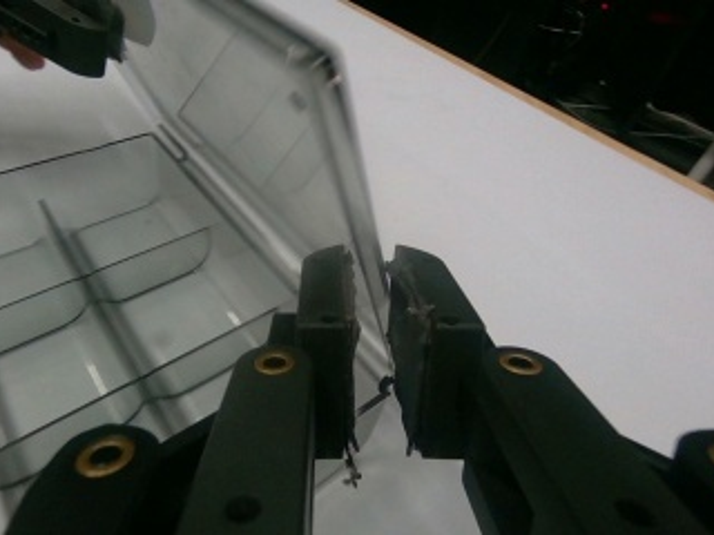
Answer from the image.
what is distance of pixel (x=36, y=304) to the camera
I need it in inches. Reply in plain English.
The camera's distance to pixel (x=36, y=304) comes out to 7.5 inches.
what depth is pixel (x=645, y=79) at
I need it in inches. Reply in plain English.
From where the picture was taken, pixel (x=645, y=79) is about 68.5 inches away.
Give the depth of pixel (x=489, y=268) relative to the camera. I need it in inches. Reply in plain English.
From the viewpoint of this photo, pixel (x=489, y=268) is 10.7 inches away.
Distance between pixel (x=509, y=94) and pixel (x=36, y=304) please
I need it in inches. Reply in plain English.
The estimated distance from pixel (x=36, y=304) to pixel (x=509, y=94) is 15.7 inches.
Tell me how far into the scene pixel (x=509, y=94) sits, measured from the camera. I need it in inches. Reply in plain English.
The camera sees pixel (x=509, y=94) at a depth of 17.1 inches.
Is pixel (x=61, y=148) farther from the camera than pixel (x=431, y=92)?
no
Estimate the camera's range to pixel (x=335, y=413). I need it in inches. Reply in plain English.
Relative to the camera, pixel (x=335, y=413) sits at a depth of 2.9 inches.
